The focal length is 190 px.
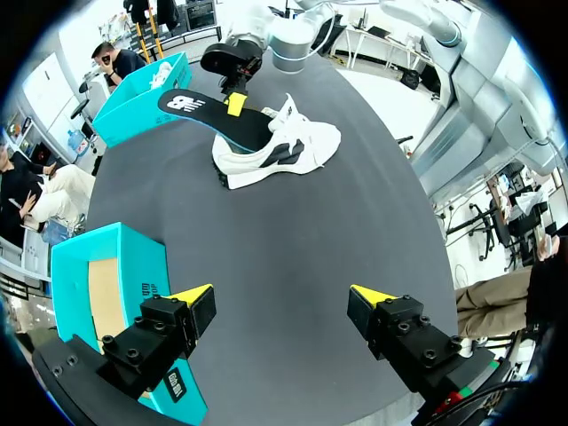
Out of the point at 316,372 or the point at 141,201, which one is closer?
the point at 316,372

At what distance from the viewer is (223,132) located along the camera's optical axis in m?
0.267

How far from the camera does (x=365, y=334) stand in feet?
0.266

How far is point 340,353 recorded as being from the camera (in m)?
0.270

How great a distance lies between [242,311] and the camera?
293 millimetres

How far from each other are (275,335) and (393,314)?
27.9 centimetres

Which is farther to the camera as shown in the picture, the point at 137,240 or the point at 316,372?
the point at 316,372

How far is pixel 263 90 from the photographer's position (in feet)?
1.709

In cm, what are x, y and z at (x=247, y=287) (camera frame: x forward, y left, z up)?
(31.0, 6.2, -12.2)

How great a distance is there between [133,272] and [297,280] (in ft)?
0.896

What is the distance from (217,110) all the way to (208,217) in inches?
8.03

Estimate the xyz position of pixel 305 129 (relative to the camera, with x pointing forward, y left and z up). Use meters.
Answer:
(0.342, -0.046, 0.176)

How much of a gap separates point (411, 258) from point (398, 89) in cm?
324.5

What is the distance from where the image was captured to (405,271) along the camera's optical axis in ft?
1.088

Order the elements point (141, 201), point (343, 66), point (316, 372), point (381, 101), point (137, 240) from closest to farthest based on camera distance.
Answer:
point (137, 240)
point (316, 372)
point (141, 201)
point (381, 101)
point (343, 66)

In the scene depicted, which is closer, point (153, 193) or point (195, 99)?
point (195, 99)

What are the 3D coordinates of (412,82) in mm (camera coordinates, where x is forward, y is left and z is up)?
(2141, -2409, 2517)

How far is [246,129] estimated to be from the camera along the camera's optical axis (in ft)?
0.965

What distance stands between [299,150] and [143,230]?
378 mm

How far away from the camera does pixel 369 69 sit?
7.396 ft

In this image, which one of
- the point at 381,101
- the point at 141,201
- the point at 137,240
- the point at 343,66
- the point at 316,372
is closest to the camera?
the point at 137,240

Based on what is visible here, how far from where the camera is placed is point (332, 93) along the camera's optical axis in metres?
0.541

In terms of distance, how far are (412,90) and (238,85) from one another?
12.195ft
